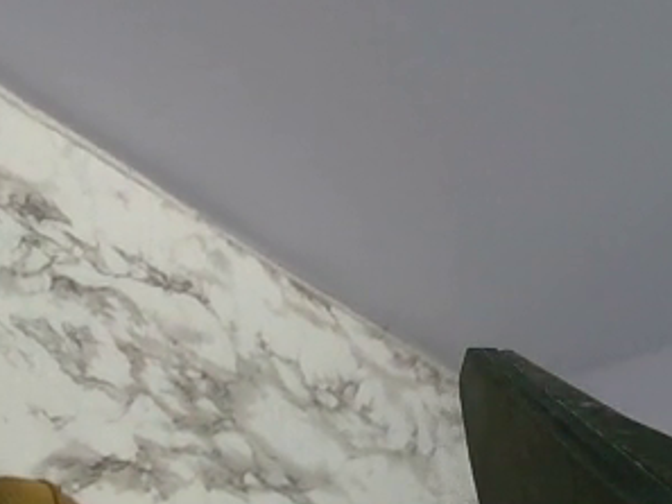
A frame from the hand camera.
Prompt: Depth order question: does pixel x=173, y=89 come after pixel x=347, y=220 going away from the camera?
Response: no

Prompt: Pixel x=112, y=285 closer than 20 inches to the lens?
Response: no

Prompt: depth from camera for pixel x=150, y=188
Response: 27.7 inches

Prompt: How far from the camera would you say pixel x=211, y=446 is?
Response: 25.3 inches

